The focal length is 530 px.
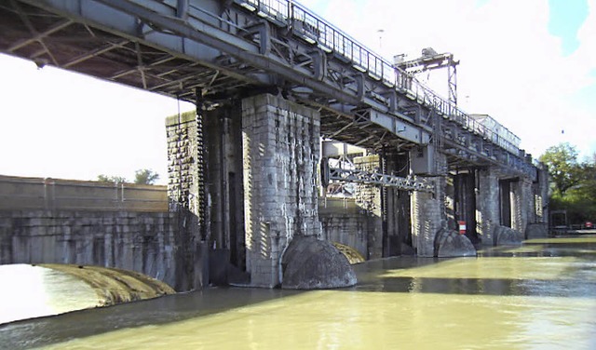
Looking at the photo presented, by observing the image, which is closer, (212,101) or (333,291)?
(333,291)

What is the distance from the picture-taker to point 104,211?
1603cm

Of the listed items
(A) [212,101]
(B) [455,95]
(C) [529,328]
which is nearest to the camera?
(C) [529,328]

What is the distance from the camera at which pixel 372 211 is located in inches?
1303

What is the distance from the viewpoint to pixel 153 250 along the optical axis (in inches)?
684

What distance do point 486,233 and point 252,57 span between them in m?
35.4

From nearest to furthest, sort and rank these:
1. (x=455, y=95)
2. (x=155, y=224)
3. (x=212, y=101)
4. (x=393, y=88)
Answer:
(x=155, y=224) < (x=212, y=101) < (x=393, y=88) < (x=455, y=95)

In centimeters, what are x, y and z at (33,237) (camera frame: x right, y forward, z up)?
(-678, 1370, -161)

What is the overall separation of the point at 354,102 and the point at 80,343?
627 inches

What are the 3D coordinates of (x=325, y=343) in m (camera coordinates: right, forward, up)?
(0.53, 10.29, -3.26)

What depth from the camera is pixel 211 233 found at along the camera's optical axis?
2012 cm

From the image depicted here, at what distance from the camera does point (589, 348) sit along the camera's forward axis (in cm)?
946

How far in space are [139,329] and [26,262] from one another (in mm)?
3703

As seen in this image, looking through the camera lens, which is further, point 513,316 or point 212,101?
point 212,101

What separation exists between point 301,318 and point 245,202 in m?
7.24

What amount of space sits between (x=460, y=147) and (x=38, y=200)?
28.9 m

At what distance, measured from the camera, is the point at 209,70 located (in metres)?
17.6

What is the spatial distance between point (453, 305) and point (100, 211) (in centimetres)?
1044

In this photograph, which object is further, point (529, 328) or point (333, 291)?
point (333, 291)

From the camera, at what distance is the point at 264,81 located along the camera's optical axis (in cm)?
1925

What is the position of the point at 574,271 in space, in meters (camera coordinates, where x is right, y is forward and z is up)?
(11.78, 22.77, -4.11)

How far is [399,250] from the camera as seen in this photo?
33844mm

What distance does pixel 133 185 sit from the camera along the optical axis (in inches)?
704
